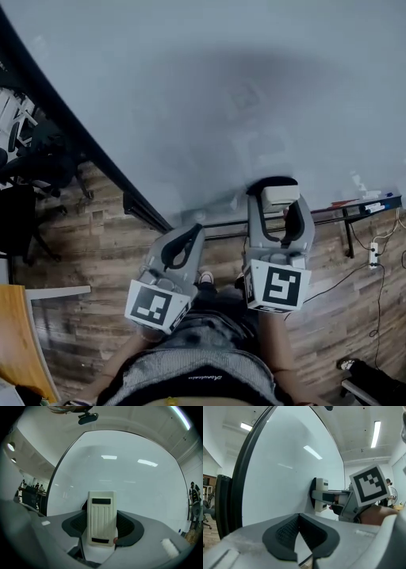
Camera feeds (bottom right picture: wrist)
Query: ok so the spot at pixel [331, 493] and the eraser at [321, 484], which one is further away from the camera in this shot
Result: The eraser at [321, 484].
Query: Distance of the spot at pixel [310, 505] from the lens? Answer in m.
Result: Approximately 0.243 m.
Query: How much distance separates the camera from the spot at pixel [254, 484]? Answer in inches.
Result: Approximately 3.8 in.
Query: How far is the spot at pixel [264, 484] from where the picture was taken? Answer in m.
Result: Approximately 0.113 m.
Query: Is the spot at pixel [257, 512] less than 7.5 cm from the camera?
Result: No.
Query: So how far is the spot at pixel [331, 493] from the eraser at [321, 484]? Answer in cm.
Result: Approximately 5.7 cm.
